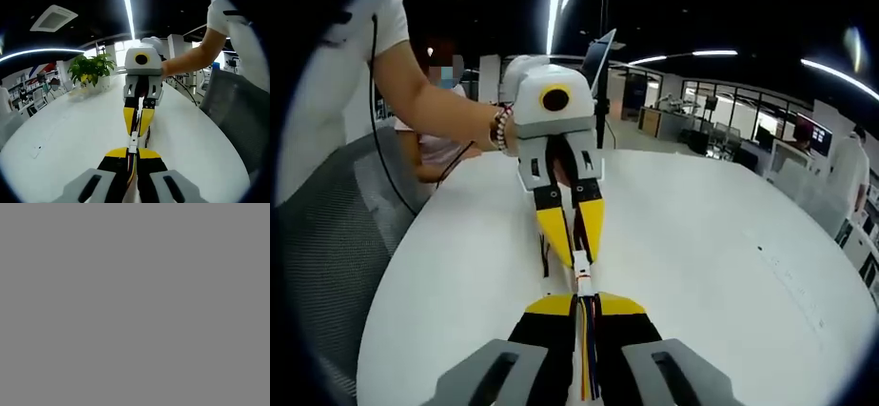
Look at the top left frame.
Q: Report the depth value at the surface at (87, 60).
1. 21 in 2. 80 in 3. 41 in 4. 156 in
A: 1
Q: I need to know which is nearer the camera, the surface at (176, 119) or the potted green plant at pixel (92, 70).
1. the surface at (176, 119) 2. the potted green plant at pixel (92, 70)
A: 1
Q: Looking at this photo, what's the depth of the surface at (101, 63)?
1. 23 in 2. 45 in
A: 1
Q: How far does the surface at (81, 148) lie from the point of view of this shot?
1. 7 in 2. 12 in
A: 1
